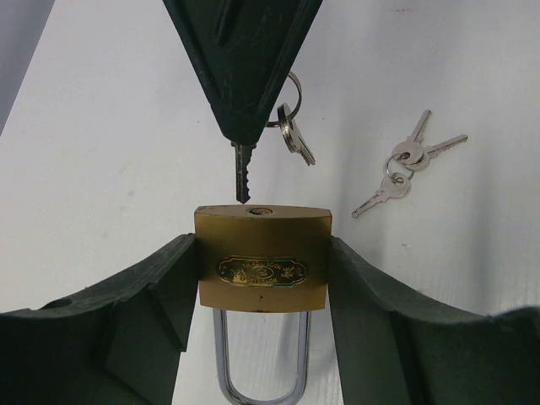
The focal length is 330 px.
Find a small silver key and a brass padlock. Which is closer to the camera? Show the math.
Small silver key: pixel (432, 152), depth ≈ 21.9 cm
Brass padlock: pixel (263, 255), depth ≈ 13.4 cm
Depths: 13.4 < 21.9
Closer to the camera: brass padlock
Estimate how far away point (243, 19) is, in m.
0.10
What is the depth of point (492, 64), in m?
0.22
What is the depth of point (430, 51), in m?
0.24
